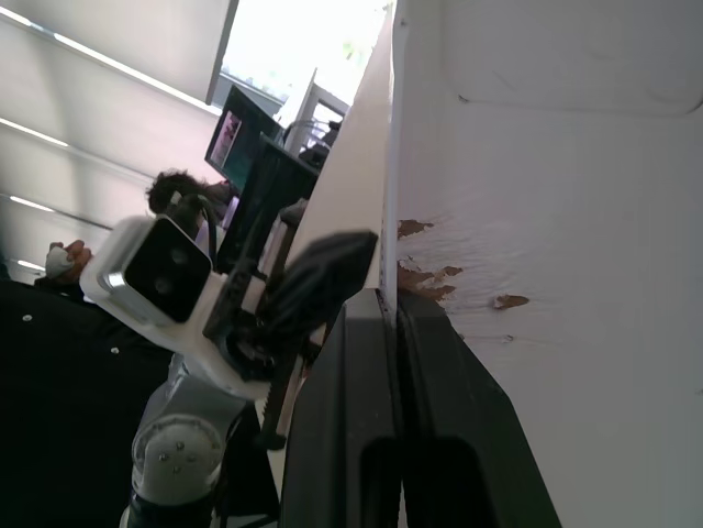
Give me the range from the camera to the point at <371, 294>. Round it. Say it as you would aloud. nine centimetres
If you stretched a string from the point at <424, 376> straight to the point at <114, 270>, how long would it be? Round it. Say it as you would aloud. sixteen centimetres
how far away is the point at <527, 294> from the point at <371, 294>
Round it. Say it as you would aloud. six centimetres
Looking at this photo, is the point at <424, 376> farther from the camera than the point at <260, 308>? no
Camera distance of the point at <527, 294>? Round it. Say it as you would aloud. thirteen centimetres
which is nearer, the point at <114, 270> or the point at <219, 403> the point at <114, 270>
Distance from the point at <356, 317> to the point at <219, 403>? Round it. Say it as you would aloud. twenty-three centimetres
